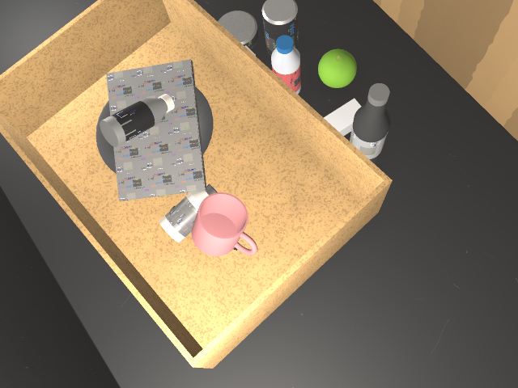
### How far from the camera would you say the bottle located at (x=184, y=214) is?
[A] 36.9 inches
[B] 78.7 inches
[C] 17.3 inches
A

### Measure the spot at (x=330, y=108) to the book located at (x=167, y=141), straight line.
[A] 8.9 inches
[B] 12.8 inches
B

### what depth is the can located at (x=280, y=22) at
[A] 108.4 inches
[B] 22.9 inches
[C] 38.5 inches
[D] 64.6 inches
C

### Which one is deeper in the image, the spot at (x=248, y=111) or the spot at (x=276, y=346)?
[A] the spot at (x=276, y=346)
[B] the spot at (x=248, y=111)
B

### Depth to the book located at (x=167, y=141), please.
[A] 18.6 inches
[B] 37.5 inches
B

### How far off is the spot at (x=352, y=34) from whoever took this picture?
[A] 43.2 inches
[B] 345.9 inches
[C] 86.4 inches
[D] 172.9 inches
A

### How far back from the lens is the spot at (x=330, y=108)?
[A] 69.2 inches
[B] 116.2 inches
[C] 41.2 inches
C

